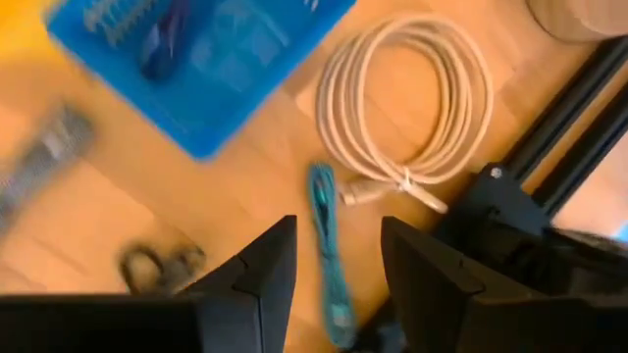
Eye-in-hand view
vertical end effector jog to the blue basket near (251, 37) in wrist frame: Up: 2.7 in.
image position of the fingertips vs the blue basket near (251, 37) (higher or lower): Lower.
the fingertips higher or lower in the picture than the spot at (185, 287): Higher.
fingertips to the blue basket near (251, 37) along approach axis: 6.6 in.
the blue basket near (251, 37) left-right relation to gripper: Left.
